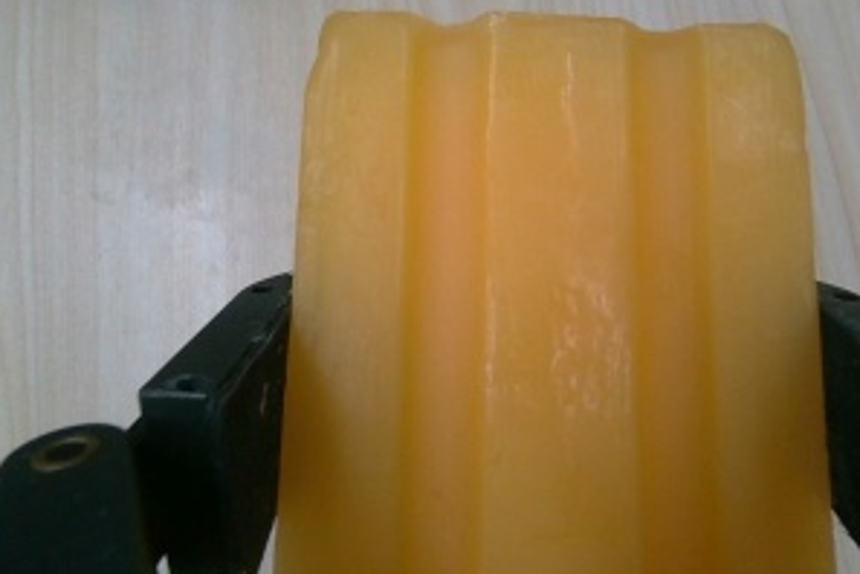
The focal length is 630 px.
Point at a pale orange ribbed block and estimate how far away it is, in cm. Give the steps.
Location: (554, 424)
Endpoints: (296, 311), (815, 311)
Span in pixels = 815 - 296 = 519 px
Physical span ≈ 6.5 cm
Depth = focal length * physical span / span in pixels = 630 * 6.5 / 519 = 7.9 cm
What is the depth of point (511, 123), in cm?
8.0
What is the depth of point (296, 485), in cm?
7.5
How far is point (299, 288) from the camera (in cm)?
8.0
